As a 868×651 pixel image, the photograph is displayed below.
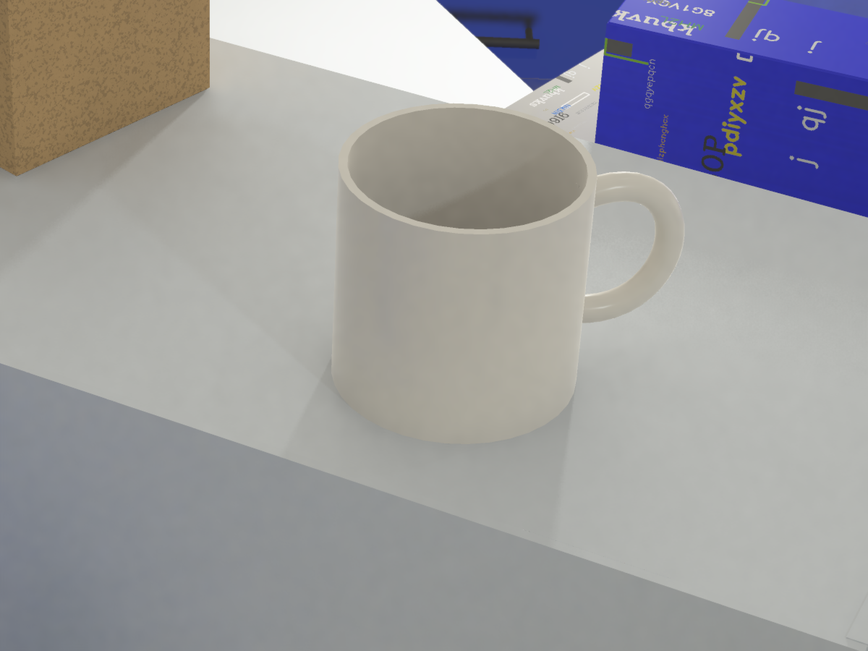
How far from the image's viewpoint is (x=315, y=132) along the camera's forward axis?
37.98 inches

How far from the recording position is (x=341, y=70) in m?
1.58

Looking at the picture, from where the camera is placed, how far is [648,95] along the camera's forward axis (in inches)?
40.14

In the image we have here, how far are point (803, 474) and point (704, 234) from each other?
0.15m

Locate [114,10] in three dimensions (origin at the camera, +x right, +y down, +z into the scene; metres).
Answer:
(-0.121, -0.120, 0.927)

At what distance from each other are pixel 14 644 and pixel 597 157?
292 millimetres

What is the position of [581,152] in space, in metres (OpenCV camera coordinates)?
(0.048, -0.056, 0.799)

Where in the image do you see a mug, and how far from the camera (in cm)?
(474,294), 76.6 cm

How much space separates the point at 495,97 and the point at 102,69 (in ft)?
2.14

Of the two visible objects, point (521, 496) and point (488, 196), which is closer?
point (521, 496)

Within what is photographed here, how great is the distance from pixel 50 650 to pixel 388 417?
17.5cm

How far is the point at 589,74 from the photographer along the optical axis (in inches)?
46.30

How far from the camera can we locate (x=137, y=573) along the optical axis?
2.771 feet

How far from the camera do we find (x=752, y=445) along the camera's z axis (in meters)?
0.81

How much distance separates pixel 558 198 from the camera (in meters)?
0.82

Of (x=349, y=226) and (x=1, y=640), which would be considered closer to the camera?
(x=349, y=226)

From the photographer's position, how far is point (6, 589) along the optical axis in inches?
34.61

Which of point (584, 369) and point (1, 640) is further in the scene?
point (1, 640)
